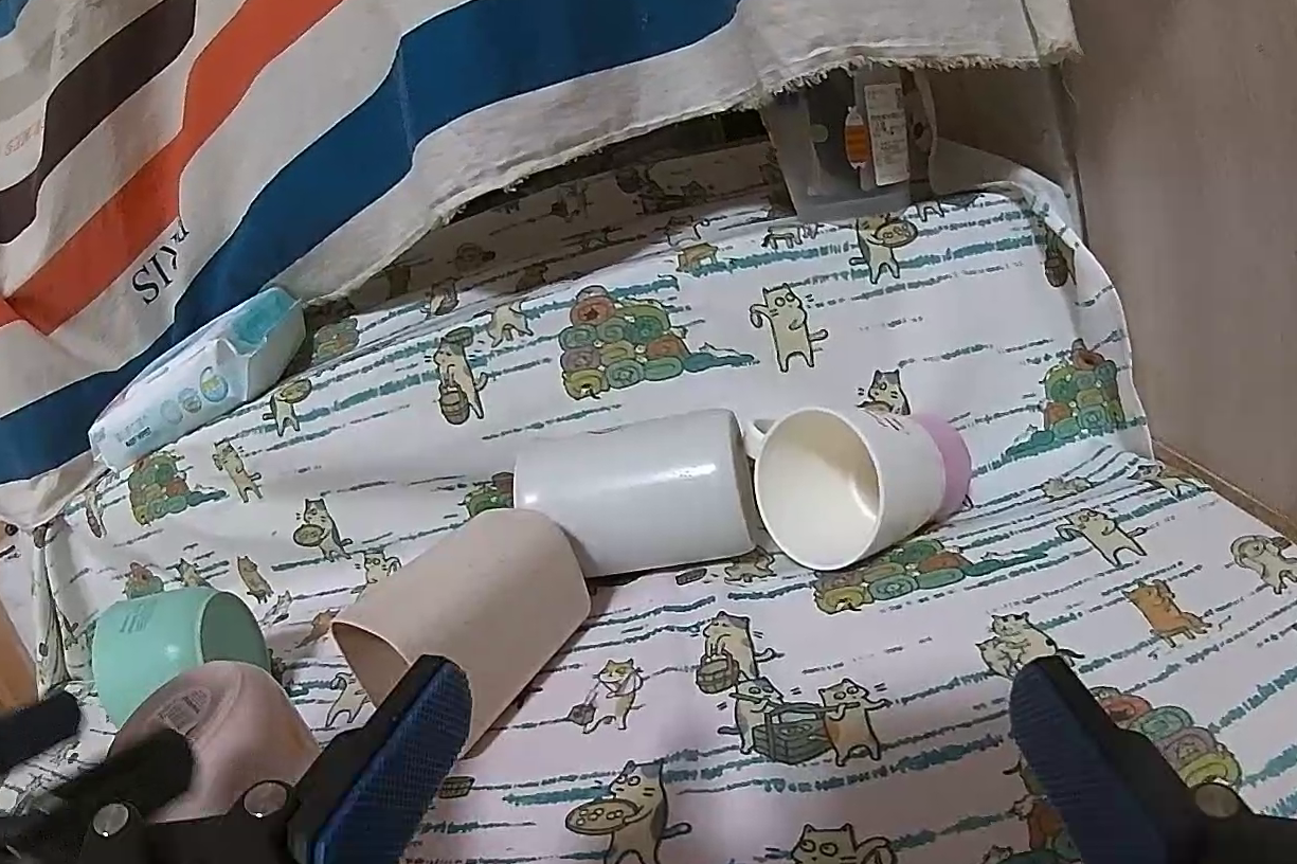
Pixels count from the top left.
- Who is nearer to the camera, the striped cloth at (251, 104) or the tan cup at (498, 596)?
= tan cup
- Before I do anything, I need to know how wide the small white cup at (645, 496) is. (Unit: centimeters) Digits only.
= 10.0
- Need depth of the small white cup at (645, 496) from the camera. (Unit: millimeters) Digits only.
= 306
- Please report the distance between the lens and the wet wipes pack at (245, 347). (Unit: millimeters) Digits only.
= 347
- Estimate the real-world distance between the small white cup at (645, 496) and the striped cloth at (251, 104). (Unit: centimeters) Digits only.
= 40.6
